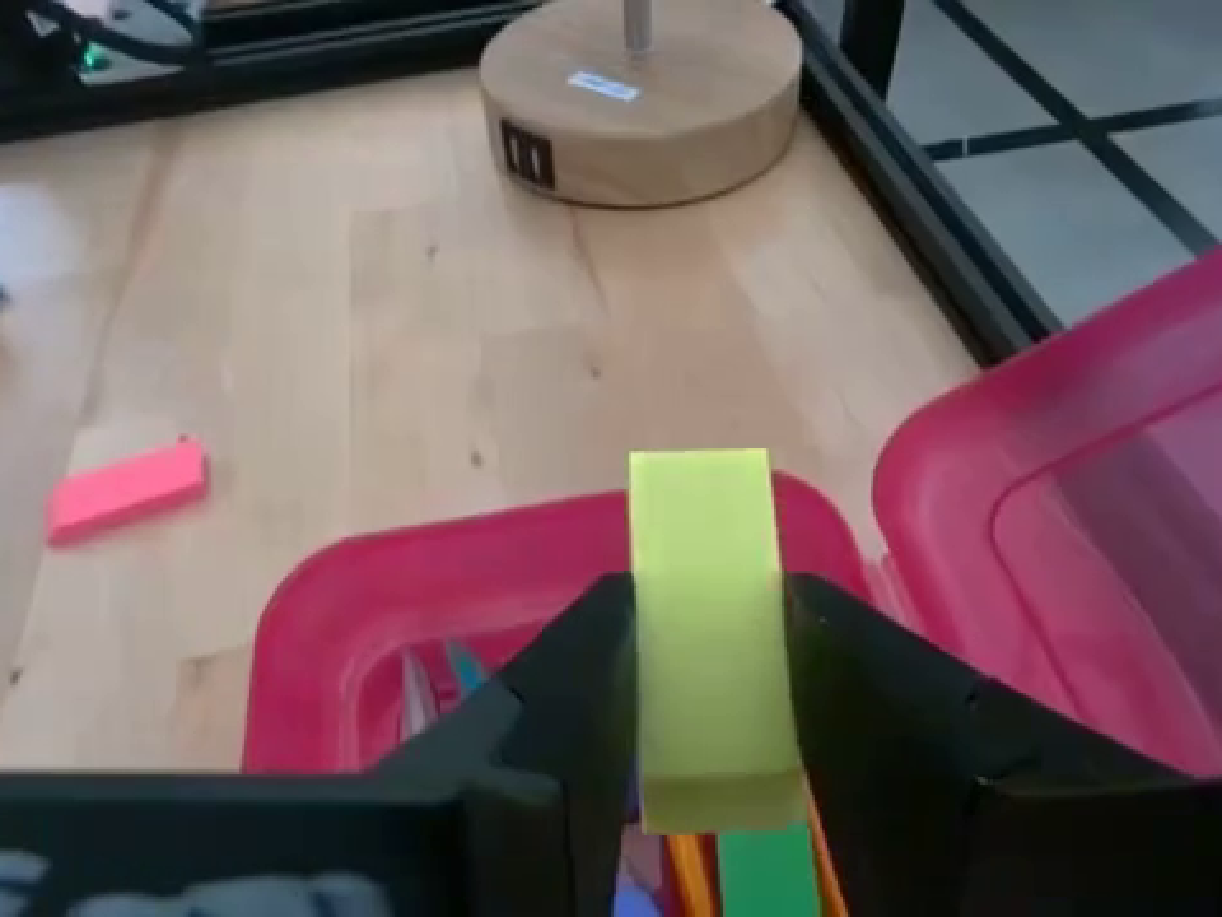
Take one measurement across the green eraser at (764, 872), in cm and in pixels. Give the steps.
Physical size ≈ 1.9 cm
Opposite edges: (719, 876), (813, 869)
Size in pixels = √((813 − 719)² + (876 − 869)²) = 94 px
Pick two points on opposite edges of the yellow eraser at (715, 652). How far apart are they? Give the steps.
Physical size ≈ 4.7 cm
Opposite edges: (706, 451), (724, 827)
Size in pixels = √((724 − 706)² + (827 − 451)²) = 376 px
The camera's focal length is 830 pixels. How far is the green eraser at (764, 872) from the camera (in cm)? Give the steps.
Depth = focal length × physical size ÷ size in pixels = 830 × 1.9 ÷ 94 = 16.8 cm
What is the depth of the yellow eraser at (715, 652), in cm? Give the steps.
Depth = focal length × physical size ÷ size in pixels = 830 × 4.7 ÷ 376 = 10.4 cm
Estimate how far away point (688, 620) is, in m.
0.10
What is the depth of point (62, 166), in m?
0.39
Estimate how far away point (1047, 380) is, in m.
0.19
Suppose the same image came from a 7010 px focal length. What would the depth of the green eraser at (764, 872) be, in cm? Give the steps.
Depth = focal length × physical size ÷ size in pixels = 7010 × 1.9 ÷ 94 = 141.7 cm
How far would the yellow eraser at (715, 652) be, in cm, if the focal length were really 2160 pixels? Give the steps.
Depth = focal length × physical size ÷ size in pixels = 2160 × 4.7 ÷ 376 = 27.0 cm
